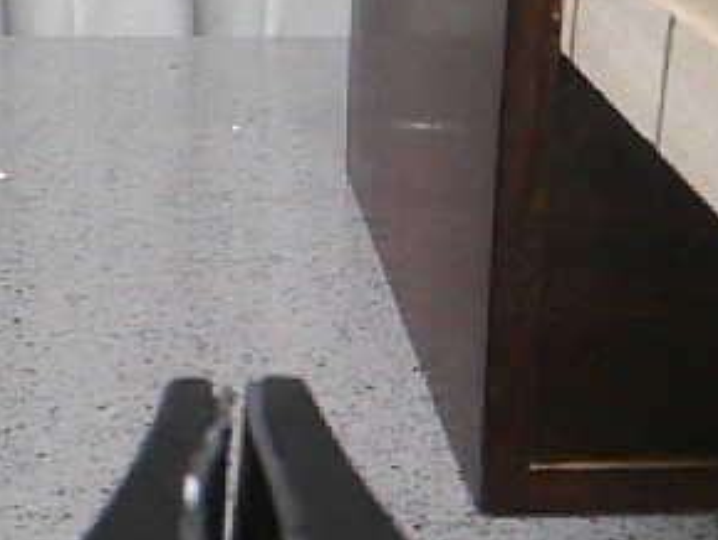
how far is it the spot at pixel x=38, y=340 to the spot at pixel x=268, y=8
Answer in inches. 16.9 inches
how far is it the spot at pixel x=325, y=479 to the spot at pixel x=281, y=501
Answer in inches. 0.2 inches
how far is it the spot at pixel x=209, y=479 to the spot at pixel x=167, y=283
Answer in inches. 13.2 inches
Report the depth value at the spot at pixel x=38, y=340. Answer in inches. 15.0 inches
What distance separates the spot at pixel x=268, y=8 from the camera? Answer in inches. 30.1 inches
